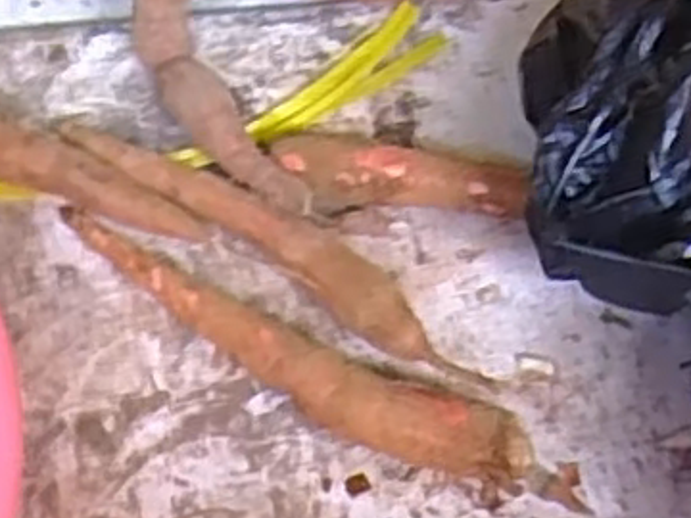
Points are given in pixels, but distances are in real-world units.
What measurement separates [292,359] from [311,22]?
263mm

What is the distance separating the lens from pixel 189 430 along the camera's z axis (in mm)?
582

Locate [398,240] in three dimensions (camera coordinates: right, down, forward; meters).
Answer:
(0.029, -0.010, 0.649)

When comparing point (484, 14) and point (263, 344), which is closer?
point (263, 344)

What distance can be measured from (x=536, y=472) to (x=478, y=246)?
0.137 m

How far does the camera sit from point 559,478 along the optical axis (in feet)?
1.863

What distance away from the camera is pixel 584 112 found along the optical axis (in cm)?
55.8

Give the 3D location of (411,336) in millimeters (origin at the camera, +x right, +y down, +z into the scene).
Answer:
(32, 38, 574)

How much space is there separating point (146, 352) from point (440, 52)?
0.267m

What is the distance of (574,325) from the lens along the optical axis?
2.032ft

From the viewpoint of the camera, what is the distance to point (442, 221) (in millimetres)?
657

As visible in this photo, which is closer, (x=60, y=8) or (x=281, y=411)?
(x=281, y=411)

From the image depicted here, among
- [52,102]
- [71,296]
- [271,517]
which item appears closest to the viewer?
[271,517]

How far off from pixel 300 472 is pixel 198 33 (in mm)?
302

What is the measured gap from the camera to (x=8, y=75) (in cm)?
71.1

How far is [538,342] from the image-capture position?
614mm

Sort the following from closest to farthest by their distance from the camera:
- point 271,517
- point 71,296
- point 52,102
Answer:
1. point 271,517
2. point 71,296
3. point 52,102

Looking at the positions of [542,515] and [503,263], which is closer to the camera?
[542,515]

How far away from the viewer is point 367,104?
709mm

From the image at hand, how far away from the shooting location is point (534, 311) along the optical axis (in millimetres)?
623

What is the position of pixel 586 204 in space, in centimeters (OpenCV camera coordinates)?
(11.4, -2.6, 56.1)

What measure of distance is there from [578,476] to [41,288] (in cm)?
29.4

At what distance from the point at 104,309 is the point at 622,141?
27.7 centimetres
